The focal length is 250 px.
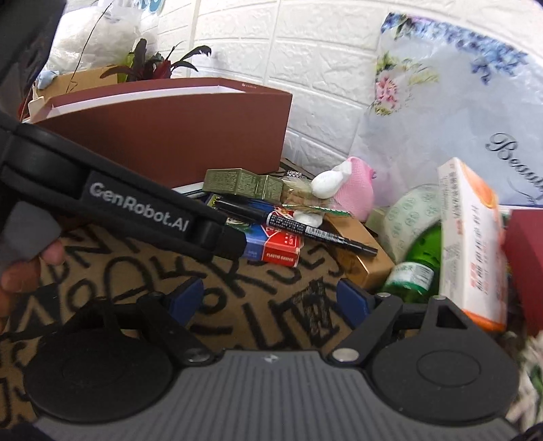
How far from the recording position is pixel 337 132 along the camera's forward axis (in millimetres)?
334

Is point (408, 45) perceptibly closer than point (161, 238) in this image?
No

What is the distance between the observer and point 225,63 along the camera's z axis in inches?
18.30

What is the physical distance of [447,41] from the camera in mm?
160

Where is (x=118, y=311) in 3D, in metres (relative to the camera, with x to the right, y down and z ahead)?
(-0.057, 0.033, 0.077)

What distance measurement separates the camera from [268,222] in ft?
0.67

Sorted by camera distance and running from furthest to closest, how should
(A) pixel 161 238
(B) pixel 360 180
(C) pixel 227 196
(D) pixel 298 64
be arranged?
(D) pixel 298 64
(B) pixel 360 180
(C) pixel 227 196
(A) pixel 161 238

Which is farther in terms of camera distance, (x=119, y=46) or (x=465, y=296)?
(x=119, y=46)

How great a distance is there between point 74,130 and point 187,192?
5.15 inches

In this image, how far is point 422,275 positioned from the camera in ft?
0.49

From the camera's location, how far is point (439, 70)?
7.19 inches

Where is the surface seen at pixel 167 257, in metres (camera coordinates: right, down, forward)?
(-0.083, 0.028, 0.187)

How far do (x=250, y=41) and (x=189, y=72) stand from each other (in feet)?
0.62

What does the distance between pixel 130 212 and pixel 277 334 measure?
4.70 inches

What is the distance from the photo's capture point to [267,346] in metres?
0.14

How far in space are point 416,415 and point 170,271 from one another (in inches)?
7.03

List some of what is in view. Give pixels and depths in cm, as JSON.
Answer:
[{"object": "orange-and-white carton", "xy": [472, 237], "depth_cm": 11.9}, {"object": "lettered mat", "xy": [265, 288], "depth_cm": 18.0}]

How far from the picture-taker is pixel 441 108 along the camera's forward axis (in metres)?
0.20
